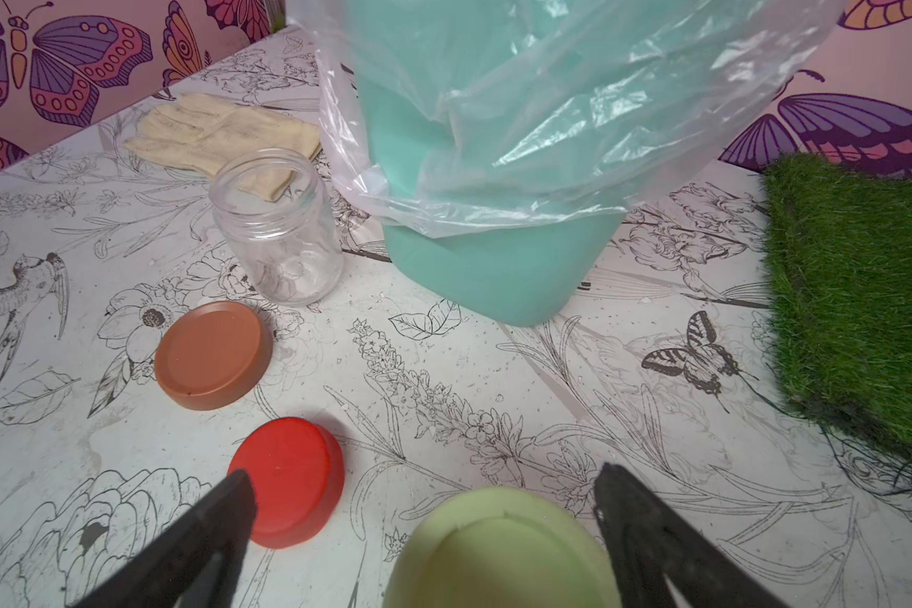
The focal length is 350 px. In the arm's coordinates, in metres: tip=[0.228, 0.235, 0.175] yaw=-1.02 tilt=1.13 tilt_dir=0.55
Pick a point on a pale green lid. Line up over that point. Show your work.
Pale green lid: at (498, 551)
Spot straight below the gripper: (428, 510)
Offset right in the picture: about 0.024 m
Offset up in the picture: about -0.010 m
Picture right, in the arm's axes = (cos(yaw), sin(yaw)) = (cos(-1.02), sin(-1.02)) = (0.523, -0.852)
Picture up, in the arm's axes = (-sin(yaw), cos(yaw)) = (0.852, 0.523)
Move = offset right * picture right + offset up * picture up = 0.024 * (0.523, -0.852) + (-0.010) * (0.852, 0.523) = (0.004, -0.026) m
New position = tip + move = (0.228, 0.235) + (0.004, -0.026) = (0.232, 0.209) m
Distance to move = sqrt(0.004^2 + (-0.026)^2) = 0.026 m
Lined up to begin with (within 0.02 m)? 0.026 >= 0.02, so no
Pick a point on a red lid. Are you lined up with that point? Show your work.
Red lid: at (289, 480)
Spot straight below the gripper: (428, 510)
Offset right in the picture: about -0.086 m
Offset up in the picture: about 0.028 m
Picture right, in the arm's axes = (cos(yaw), sin(yaw)) = (cos(-1.02), sin(-1.02)) = (0.523, -0.852)
Picture up, in the arm's axes = (-sin(yaw), cos(yaw)) = (0.852, 0.523)
Move = offset right * picture right + offset up * picture up = -0.086 * (0.523, -0.852) + 0.028 * (0.852, 0.523) = (-0.021, 0.088) m
New position = tip + move = (0.228, 0.235) + (-0.021, 0.088) = (0.207, 0.323) m
Distance to move = sqrt((-0.021)^2 + 0.088^2) = 0.090 m
Lined up (within 0.02 m)? 0.090 >= 0.02, so no
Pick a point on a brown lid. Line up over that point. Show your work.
Brown lid: at (213, 355)
Spot straight below the gripper: (428, 510)
Offset right in the picture: about -0.168 m
Offset up in the picture: about 0.112 m
Picture right, in the arm's axes = (cos(yaw), sin(yaw)) = (cos(-1.02), sin(-1.02)) = (0.523, -0.852)
Picture up, in the arm's axes = (-sin(yaw), cos(yaw)) = (0.852, 0.523)
Move = offset right * picture right + offset up * picture up = -0.168 * (0.523, -0.852) + 0.112 * (0.852, 0.523) = (0.008, 0.202) m
New position = tip + move = (0.228, 0.235) + (0.008, 0.202) = (0.236, 0.437) m
Distance to move = sqrt(0.008^2 + 0.202^2) = 0.202 m
Lined up to begin with (within 0.02 m)? 0.202 >= 0.02, so no
